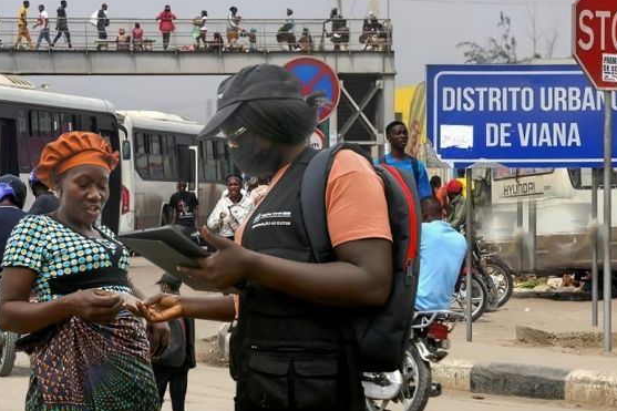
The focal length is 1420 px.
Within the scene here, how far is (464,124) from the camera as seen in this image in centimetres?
1361

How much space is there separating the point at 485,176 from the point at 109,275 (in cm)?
1704

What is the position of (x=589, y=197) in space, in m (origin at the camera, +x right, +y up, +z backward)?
(4.03, 0.11, -20.33)

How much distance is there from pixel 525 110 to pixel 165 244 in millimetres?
10553

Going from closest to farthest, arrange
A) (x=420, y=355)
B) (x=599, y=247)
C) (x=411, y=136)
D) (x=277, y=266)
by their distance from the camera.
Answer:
(x=277, y=266) → (x=420, y=355) → (x=599, y=247) → (x=411, y=136)

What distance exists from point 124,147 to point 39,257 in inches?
1008

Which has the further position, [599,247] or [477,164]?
[599,247]

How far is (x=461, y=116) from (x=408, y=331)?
33.3 ft

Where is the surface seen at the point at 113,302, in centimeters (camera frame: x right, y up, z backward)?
(-60, -30, -441)

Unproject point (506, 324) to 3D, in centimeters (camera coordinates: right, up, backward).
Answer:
(239, -143, -1709)

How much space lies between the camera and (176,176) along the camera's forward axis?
119 feet

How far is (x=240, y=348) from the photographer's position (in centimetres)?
366

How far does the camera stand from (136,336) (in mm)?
4731

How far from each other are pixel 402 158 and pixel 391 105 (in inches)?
1298

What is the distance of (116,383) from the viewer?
181 inches

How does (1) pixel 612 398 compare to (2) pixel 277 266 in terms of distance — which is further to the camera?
(1) pixel 612 398

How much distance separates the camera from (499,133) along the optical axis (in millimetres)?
13673

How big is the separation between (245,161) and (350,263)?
447mm

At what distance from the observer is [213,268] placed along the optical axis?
135 inches

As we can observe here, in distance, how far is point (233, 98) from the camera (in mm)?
3673

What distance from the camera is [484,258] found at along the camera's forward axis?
18401 mm

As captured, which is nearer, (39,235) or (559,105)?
(39,235)

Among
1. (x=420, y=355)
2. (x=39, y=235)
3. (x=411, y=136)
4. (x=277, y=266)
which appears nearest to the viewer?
(x=277, y=266)
